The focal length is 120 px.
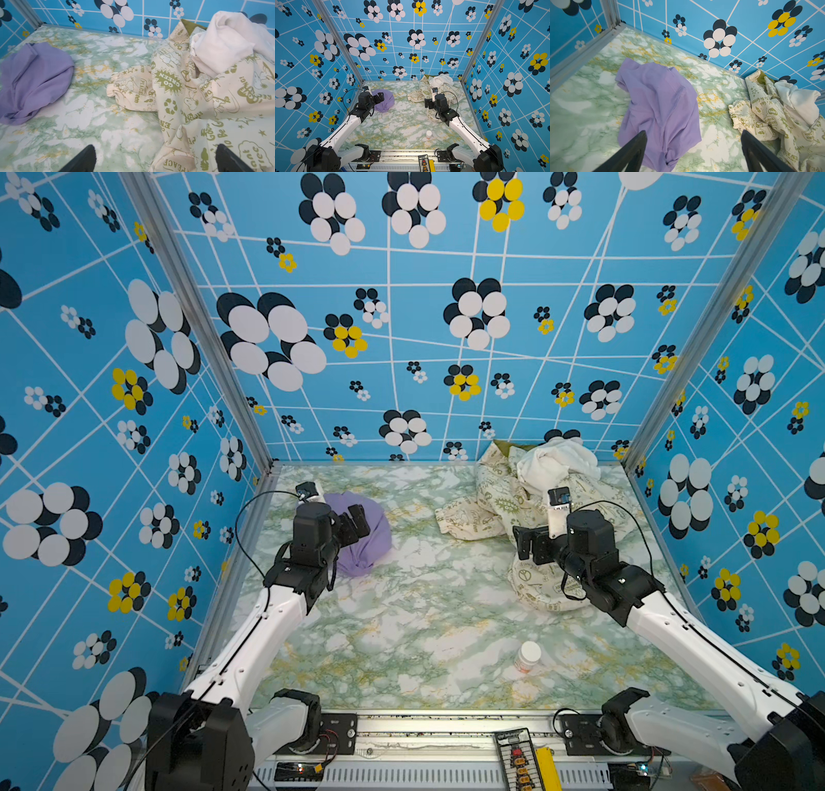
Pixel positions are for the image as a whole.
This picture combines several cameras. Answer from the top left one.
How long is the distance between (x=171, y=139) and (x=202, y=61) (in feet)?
0.584

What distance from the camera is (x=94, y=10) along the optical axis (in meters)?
0.555

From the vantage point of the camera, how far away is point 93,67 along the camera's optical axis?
46.9cm

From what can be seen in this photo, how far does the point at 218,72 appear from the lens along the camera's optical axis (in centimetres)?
23.8

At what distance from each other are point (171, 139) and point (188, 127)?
4.7 cm

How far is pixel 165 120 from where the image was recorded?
0.248 m

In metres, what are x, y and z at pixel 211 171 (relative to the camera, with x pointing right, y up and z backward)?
(0.098, -0.104, -0.156)

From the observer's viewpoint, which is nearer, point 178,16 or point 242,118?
point 242,118

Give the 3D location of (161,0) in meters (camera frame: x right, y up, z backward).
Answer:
(0.086, 0.285, -0.419)

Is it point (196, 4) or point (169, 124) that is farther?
point (196, 4)

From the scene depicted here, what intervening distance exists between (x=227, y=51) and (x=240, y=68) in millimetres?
39

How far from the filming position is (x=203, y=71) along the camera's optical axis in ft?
0.911

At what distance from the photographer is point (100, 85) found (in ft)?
1.382

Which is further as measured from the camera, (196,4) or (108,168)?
(196,4)

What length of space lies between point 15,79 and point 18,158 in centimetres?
19.5

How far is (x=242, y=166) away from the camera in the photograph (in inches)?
2.46

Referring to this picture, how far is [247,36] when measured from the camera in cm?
24.4

